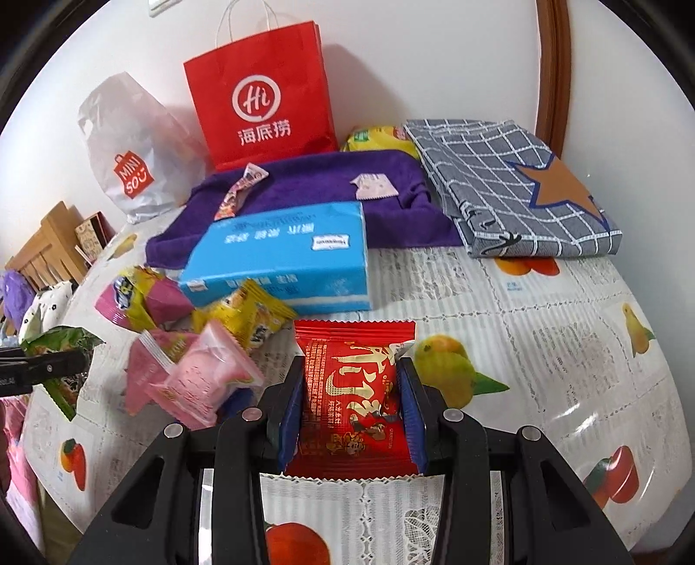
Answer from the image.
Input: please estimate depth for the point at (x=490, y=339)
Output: 18.9 cm
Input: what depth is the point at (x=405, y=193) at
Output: 29.3 cm
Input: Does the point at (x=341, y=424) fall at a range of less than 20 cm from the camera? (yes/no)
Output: Yes
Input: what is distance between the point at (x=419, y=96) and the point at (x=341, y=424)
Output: 56.1 cm
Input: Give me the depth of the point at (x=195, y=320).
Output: 20.0 cm
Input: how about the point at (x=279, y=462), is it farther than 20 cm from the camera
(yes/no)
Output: No
